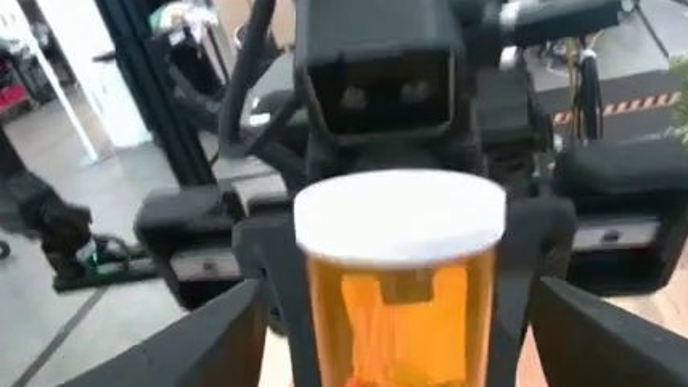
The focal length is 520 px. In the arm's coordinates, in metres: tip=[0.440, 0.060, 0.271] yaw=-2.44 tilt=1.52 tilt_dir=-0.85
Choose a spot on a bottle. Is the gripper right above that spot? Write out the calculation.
Bottle: pixel (399, 346)
Going straight down, the gripper lands at: (402, 301)
Error right in the picture ≈ -0.003 m
Error up in the picture ≈ -0.003 m
Picture right, in the arm's axes = (cos(yaw), sin(yaw)) = (cos(-2.44), sin(-2.44)) = (-0.764, -0.645)
Picture up, in the arm's axes = (-sin(yaw), cos(yaw)) = (0.645, -0.764)
Move = error right × picture right + error up × picture up = -0.003 × (-0.764, -0.645) + (-0.003) × (0.645, -0.764) = (0.000, 0.004) m
New position = tip + move = (0.440, 0.060) + (0.000, 0.004) = (0.440, 0.064) m
Distance to move = √(0.000² + 0.004²) = 0.004 m
Lined up (within 0.02 m)? 0.004 < 0.02, so yes
